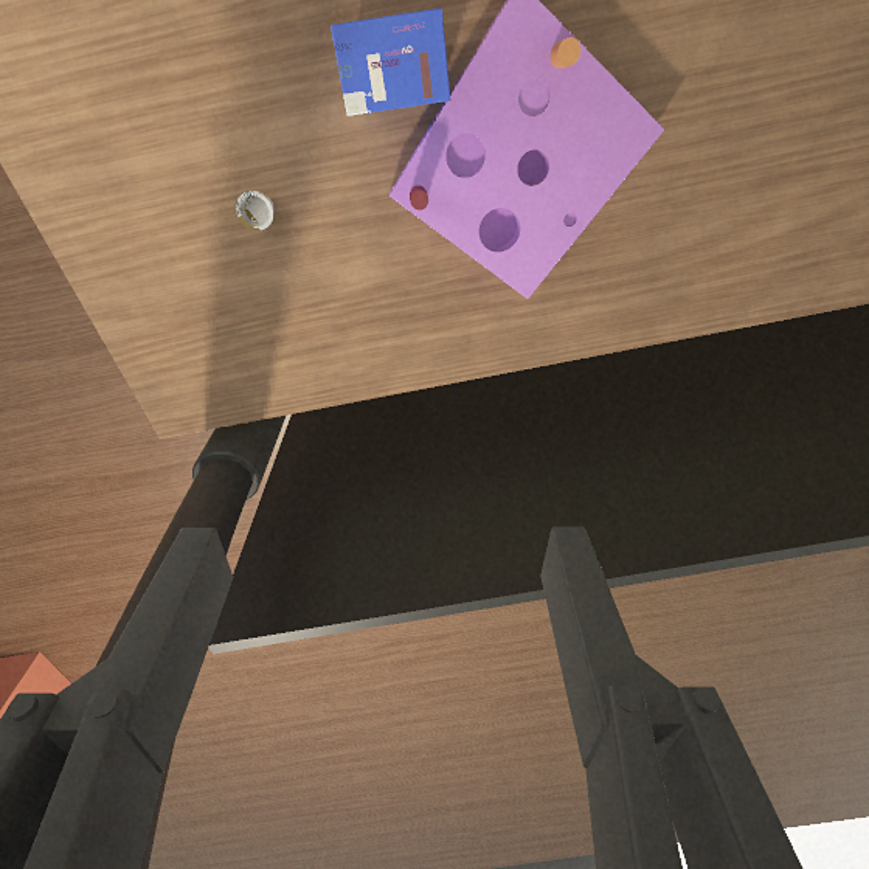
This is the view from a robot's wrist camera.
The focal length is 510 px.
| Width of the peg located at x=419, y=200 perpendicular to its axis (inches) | 0.7 in |
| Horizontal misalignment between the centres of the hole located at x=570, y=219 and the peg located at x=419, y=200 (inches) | 6.3 in |
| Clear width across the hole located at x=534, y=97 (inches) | 1.2 in |
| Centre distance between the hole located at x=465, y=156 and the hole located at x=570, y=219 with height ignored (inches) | 5.0 in |
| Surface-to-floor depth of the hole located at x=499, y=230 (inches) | 0.9 in |
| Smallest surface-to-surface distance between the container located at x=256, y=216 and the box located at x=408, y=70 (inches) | 4.9 in |
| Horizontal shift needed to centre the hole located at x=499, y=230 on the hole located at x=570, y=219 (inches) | 2.9 in |
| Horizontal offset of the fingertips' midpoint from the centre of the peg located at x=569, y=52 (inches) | 8.2 in |
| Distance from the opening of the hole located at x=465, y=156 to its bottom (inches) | 0.4 in |
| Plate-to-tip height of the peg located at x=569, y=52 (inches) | 1.1 in |
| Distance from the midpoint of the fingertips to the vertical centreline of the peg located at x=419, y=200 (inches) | 1.4 in |
